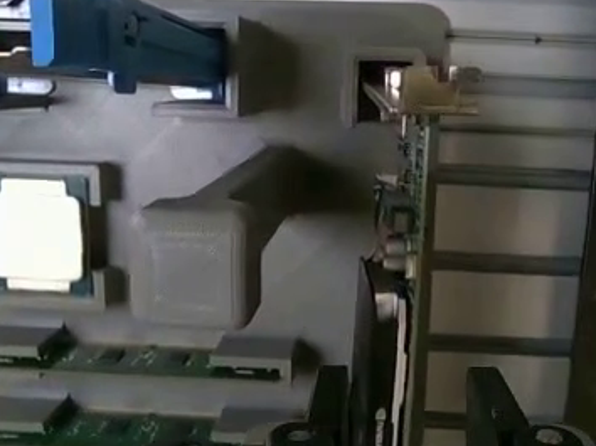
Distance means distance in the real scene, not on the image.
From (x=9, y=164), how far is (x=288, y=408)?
165mm

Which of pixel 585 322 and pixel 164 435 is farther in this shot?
pixel 164 435

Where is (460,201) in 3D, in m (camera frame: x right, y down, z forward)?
(0.073, -0.010, 0.291)

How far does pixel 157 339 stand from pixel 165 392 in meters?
0.03

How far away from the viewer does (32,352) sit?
298 millimetres

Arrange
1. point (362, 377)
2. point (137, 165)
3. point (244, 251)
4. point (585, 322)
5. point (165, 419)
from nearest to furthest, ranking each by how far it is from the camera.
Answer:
point (244, 251), point (362, 377), point (585, 322), point (137, 165), point (165, 419)

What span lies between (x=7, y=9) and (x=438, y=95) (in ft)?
0.32

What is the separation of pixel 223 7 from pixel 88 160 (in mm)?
90

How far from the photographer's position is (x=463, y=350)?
0.30m

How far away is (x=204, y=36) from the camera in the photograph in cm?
22.9

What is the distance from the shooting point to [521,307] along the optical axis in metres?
0.30

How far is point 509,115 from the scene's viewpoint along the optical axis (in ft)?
0.92

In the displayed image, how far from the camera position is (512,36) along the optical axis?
0.27 meters

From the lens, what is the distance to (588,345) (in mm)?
280

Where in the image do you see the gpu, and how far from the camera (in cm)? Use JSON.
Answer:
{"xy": [399, 246], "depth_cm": 22.2}

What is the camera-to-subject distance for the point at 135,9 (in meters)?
0.17

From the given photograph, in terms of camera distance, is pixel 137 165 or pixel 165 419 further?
pixel 165 419

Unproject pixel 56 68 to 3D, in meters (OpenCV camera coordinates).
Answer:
(-0.047, -0.030, 0.133)
